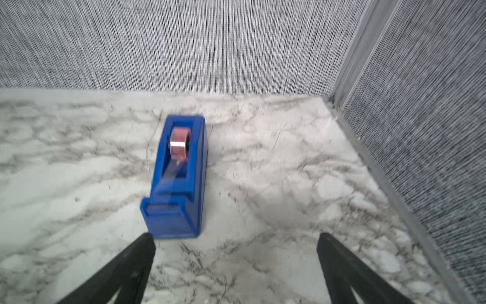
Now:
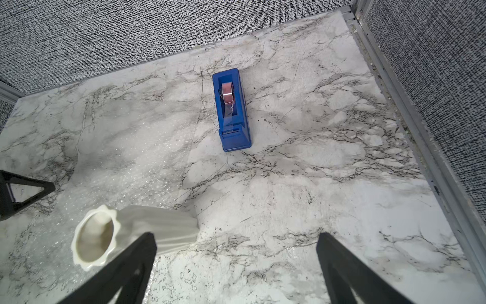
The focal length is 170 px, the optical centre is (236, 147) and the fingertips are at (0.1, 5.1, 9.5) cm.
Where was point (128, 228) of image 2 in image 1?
out of view
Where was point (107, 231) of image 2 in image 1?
out of view
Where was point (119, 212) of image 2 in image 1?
out of view
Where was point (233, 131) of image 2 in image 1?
[167, 205]
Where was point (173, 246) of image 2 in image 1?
out of view
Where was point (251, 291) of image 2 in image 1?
out of view
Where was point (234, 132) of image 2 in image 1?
[169, 209]
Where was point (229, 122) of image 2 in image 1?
[167, 188]
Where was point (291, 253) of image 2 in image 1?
out of view
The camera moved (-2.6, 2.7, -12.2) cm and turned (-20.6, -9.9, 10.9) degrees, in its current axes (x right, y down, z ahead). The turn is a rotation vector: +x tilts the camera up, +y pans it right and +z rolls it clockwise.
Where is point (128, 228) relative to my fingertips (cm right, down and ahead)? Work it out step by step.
Match in image 1: out of view, so can't triangulate
Depth ≈ 17.4 cm
Right of the camera ≈ -11.1 cm
Down from the camera ≈ 7.7 cm
Offset = (right, down, depth) − fingertips = (-11.1, 7.7, 17.4) − (0.1, 5.1, 9.5) = (-11.2, 2.6, 7.9) cm
If I closed now, would that point be between the fingertips? no
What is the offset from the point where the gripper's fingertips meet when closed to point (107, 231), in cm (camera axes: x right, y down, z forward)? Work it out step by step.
Match in image 1: out of view, so can't triangulate
Depth ≈ 18.8 cm
Right of the camera ≈ -14.3 cm
Down from the camera ≈ 8.6 cm
Offset = (right, down, depth) − fingertips = (-14.3, 8.6, 18.8) − (0.1, 5.1, 9.5) = (-14.4, 3.5, 9.3) cm
If I closed now, would that point be between the fingertips? no
